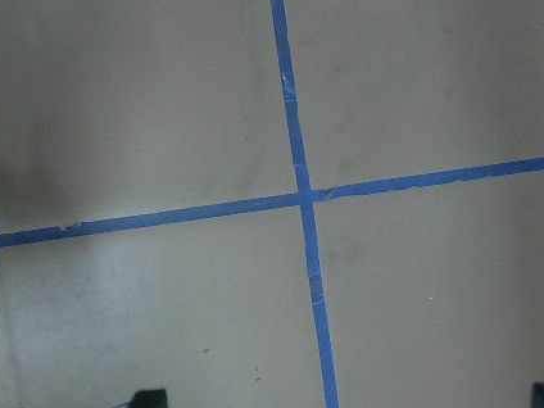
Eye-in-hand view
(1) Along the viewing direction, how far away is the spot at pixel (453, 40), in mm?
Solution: 464 millimeters.
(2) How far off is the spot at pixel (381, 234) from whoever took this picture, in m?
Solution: 0.478 meters.
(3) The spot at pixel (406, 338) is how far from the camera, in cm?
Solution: 48.6 centimeters.
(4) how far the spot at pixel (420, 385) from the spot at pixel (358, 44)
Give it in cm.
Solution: 28.1 centimeters.
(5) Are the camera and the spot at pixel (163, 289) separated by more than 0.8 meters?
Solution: No.
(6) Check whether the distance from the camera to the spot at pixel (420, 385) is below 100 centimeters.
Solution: Yes.
